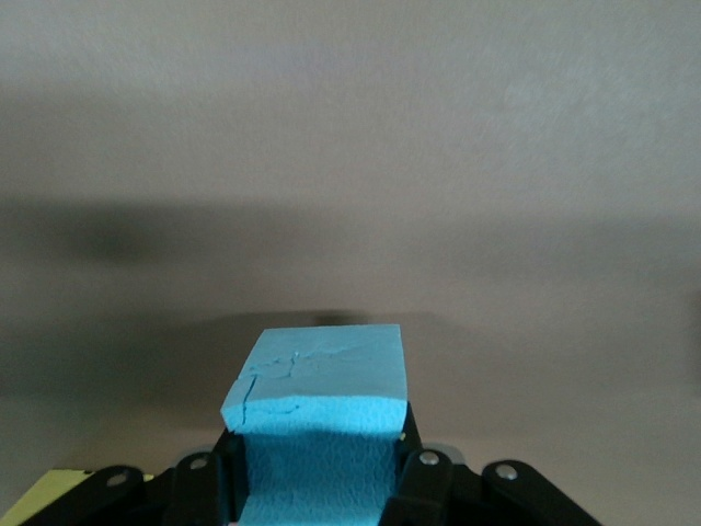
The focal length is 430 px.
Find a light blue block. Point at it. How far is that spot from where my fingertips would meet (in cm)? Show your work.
Where the fingertips would meet: at (325, 419), depth: about 16.4 cm
Light blue block: at (314, 402), depth: about 12.5 cm
Forward = object depth - fingertip depth = 12.5 - 16.4 = -3.9 cm
Right of the fingertips: about 0.0 cm
Down from the fingertips: about -1.9 cm
Total distance = sqrt(forward^2 + right^2 + down^2) = sqrt((-3.9)^2 + 0.0^2 + (-1.9)^2) = 4.3 cm
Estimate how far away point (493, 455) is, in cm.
24.2
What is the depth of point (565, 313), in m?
0.220
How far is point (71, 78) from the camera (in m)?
0.197
